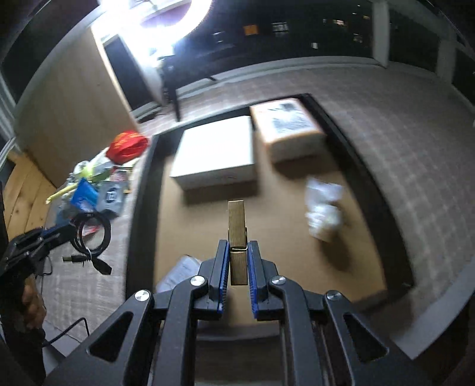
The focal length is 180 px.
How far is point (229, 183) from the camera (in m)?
0.27
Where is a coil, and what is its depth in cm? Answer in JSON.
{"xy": [90, 236], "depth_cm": 30.1}
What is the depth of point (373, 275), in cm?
15.7
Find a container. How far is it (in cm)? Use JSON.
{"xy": [139, 208], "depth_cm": 24.1}
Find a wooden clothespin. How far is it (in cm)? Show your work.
Position in the image: (237, 235)
Opposite edges: (229, 243), (247, 242)
Size in the image = √((247 - 229)² + (243 - 242)²) = 18 px
True size ≈ 1.2 cm
Depth = focal length × true size / size in the image = 180 × 1.2 / 18 = 12.0 cm
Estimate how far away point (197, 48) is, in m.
0.42
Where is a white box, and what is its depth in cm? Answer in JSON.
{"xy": [215, 154], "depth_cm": 26.1}
